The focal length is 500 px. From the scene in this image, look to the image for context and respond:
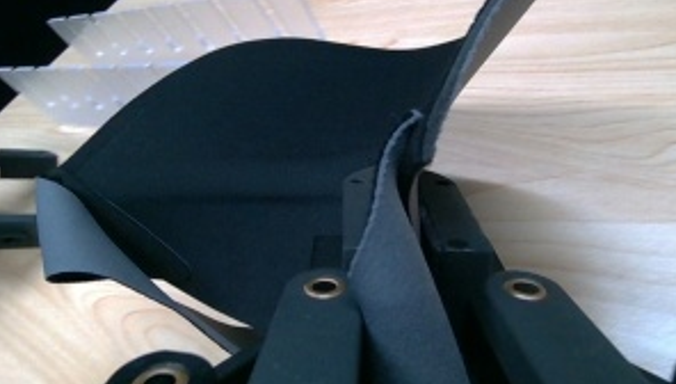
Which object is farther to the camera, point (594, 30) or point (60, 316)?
point (60, 316)

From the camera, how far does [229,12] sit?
1.052 ft

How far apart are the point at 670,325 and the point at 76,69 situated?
36.8 cm

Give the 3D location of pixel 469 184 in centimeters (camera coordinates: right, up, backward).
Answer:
(6.0, 0.4, -22.6)

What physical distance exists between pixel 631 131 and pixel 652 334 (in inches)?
3.55

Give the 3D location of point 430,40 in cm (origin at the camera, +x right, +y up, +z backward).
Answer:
(5.8, 9.5, -30.8)

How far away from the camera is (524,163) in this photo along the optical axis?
220 mm

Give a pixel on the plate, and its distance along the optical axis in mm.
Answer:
(170, 35), 375 mm

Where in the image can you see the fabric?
(250, 136)

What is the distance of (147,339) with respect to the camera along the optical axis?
252mm

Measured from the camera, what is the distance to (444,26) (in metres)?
0.312

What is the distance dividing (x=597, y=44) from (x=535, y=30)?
0.121 ft

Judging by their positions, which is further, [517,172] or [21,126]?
[21,126]

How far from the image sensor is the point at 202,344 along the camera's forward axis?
0.235 m

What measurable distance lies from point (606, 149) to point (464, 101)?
3.04 inches

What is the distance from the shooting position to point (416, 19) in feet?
1.081

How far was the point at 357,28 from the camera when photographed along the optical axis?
0.353 m

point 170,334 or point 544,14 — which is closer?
point 170,334

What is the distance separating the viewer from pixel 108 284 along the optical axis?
0.292m
